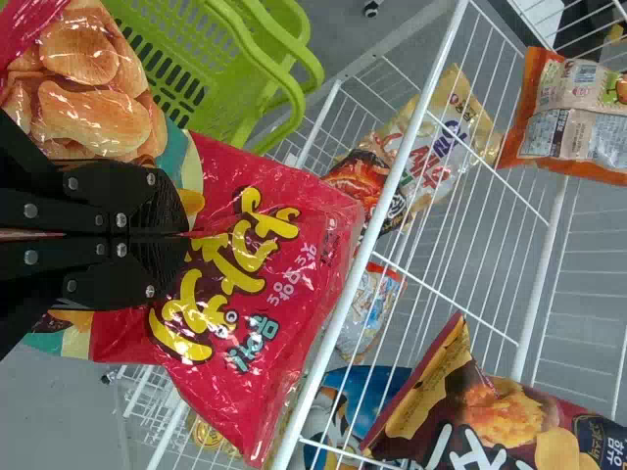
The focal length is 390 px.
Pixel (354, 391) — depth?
49.3cm, roughly.
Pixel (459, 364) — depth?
33.7cm, roughly.
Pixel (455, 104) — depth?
58.8cm, roughly.
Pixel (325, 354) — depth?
31.3cm, roughly.
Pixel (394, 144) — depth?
63.0cm, roughly.
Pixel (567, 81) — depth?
41.6cm, roughly.
